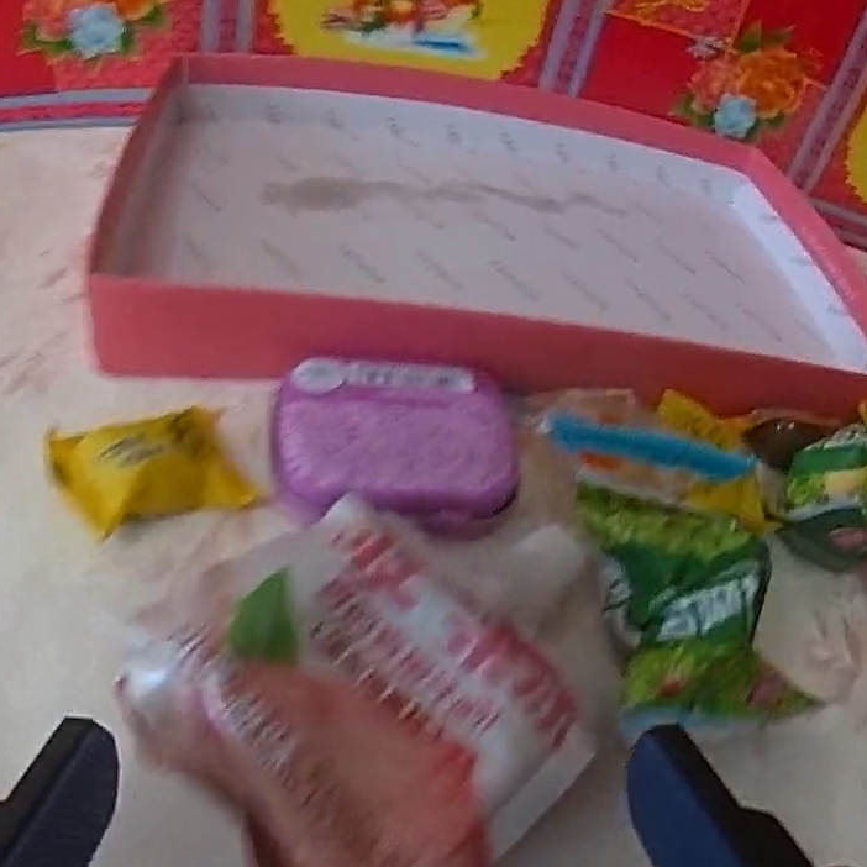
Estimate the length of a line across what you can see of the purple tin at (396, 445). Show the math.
Real span ≈ 5.9 cm
Edge pixels: (269, 435), (522, 456)
Span in pixels = √((522 − 269)² + (456 − 435)²) = 254 px
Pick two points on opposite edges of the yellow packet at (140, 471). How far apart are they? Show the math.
Real span ≈ 4.0 cm
Edge pixels: (55, 490), (229, 452)
Span in pixels = √((229 − 55)² + (490 − 452)²) = 178 px
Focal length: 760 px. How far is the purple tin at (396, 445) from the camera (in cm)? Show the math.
Distance = focal length × real span ÷ span in pixels = 760 × 5.9 ÷ 254 = 17.7 cm
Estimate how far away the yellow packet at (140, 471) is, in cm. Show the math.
Distance = focal length × real span ÷ span in pixels = 760 × 4.0 ÷ 178 = 17.1 cm
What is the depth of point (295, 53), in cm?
27.1
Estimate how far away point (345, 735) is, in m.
0.117
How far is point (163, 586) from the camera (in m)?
0.160
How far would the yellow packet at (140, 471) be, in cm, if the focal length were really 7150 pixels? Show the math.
Distance = focal length × real span ÷ span in pixels = 7150 × 4.0 ÷ 178 = 160.7 cm
